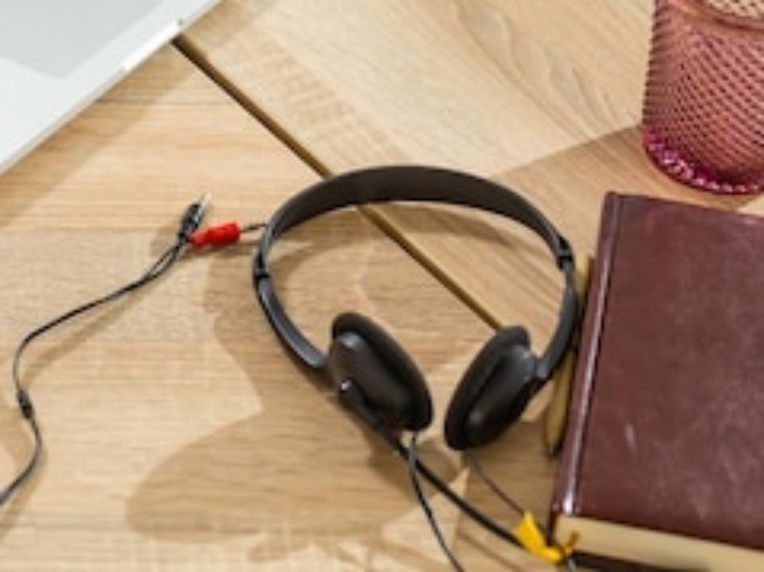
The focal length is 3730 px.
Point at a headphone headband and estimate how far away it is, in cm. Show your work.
Pixel: (410, 193)
Edges: (263, 238), (573, 250)
Size in the image = √((573 − 263)² + (250 − 238)²) = 310 px
Physical size ≈ 11.8 cm
Distance from the camera = focal length × physical size / size in the image = 3730 × 11.8 / 310 = 142.0 cm
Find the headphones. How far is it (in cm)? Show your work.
Pixel: (382, 353)
Edges: (289, 199), (522, 413)
Size in the image = √((522 − 289)² + (413 − 199)²) = 316 px
Physical size ≈ 11.1 cm
Distance from the camera = focal length × physical size / size in the image = 3730 × 11.1 / 316 = 131.0 cm
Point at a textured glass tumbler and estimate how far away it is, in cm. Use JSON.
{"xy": [736, 52], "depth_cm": 142.6}
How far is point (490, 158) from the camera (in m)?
1.449
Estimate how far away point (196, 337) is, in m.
1.347
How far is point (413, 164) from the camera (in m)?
1.432
